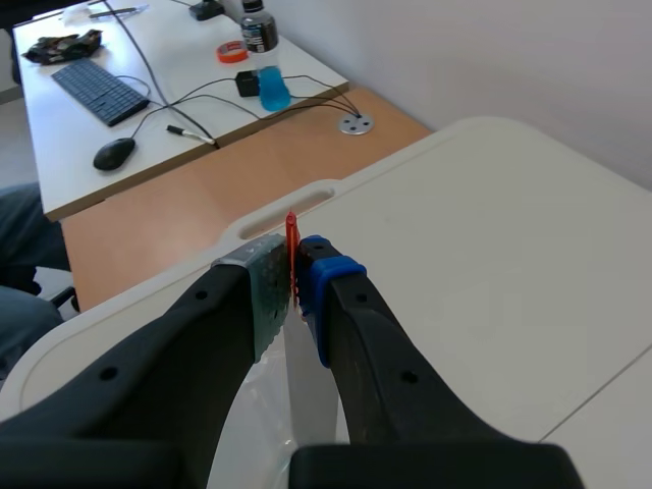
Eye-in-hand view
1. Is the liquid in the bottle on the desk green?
No, the liquid in the bottle is blue.
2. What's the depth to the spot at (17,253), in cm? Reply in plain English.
The z-distance from the camera to the spot at (17,253) is 106.7cm.
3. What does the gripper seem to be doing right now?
Holding a thin red object
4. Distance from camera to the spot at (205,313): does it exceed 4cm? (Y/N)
Y
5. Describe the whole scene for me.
A black two-jaw gripper holds a thin red object above a large off-white plastic surface with a slot near its edge. Behind it are a wood-toned surface and a white desk with a keyboard, mice, cables, a roll of tape and a bottle of blue liquid. Part of a seated person's legs in dark blue trousers shows at the left edge.
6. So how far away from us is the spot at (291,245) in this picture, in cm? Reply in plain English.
Judging by eye, the spot at (291,245) is 12.6cm from the camera.
